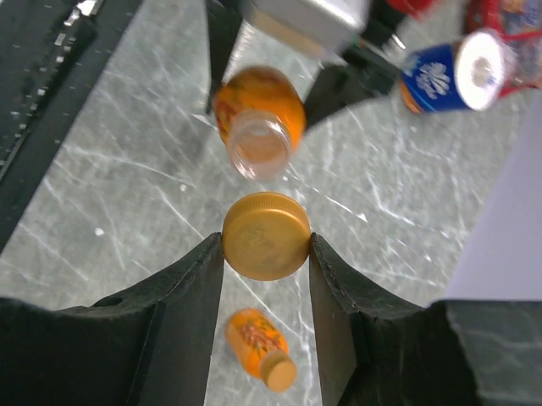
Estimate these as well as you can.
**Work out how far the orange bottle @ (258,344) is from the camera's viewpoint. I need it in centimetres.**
From the viewpoint of this photo, the orange bottle @ (258,344) is 40.7 centimetres away.

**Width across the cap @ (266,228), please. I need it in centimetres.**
The span of the cap @ (266,228) from edge to edge is 3.7 centimetres.

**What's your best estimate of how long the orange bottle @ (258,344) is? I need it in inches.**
The maximum extent of the orange bottle @ (258,344) is roughly 4.7 inches.

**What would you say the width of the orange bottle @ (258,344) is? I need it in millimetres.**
The width across the orange bottle @ (258,344) works out to 61 millimetres.

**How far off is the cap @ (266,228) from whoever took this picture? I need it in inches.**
The depth of the cap @ (266,228) is 5.4 inches.

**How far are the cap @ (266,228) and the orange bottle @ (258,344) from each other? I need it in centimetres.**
distance from the cap @ (266,228) to the orange bottle @ (258,344) is roughly 31.6 centimetres

